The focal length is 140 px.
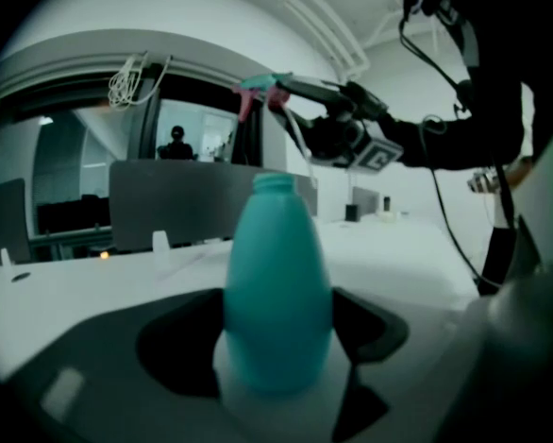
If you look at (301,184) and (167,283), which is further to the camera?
(301,184)

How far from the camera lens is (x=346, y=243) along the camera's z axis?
1.359 feet

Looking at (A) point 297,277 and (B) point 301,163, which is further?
(B) point 301,163

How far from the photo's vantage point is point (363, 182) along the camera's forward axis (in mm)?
1418

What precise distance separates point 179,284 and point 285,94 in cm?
32.5

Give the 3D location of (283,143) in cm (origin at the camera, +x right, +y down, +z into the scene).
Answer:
(4.3, -47.6, 79.3)

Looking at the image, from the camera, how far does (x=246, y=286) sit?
6.5 centimetres

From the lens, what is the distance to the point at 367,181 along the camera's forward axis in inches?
54.46

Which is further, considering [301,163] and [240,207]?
[301,163]

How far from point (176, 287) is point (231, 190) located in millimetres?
321

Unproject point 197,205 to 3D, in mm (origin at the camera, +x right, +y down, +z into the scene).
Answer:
(-227, -46, 377)

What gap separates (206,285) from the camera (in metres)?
0.200

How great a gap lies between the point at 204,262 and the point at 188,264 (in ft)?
0.115

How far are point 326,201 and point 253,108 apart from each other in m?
0.943

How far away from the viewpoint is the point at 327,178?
1.122 meters

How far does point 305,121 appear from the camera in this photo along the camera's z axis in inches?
6.68

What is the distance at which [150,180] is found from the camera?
0.952ft

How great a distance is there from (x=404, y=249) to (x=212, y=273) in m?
0.482

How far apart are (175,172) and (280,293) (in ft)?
1.370

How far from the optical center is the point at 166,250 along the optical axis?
33.3 centimetres

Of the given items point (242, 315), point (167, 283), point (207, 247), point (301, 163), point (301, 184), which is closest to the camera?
point (242, 315)

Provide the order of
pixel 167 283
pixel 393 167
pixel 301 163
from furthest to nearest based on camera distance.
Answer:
pixel 393 167, pixel 301 163, pixel 167 283

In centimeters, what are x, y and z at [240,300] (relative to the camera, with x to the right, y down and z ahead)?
(-1.8, 4.0, 6.5)
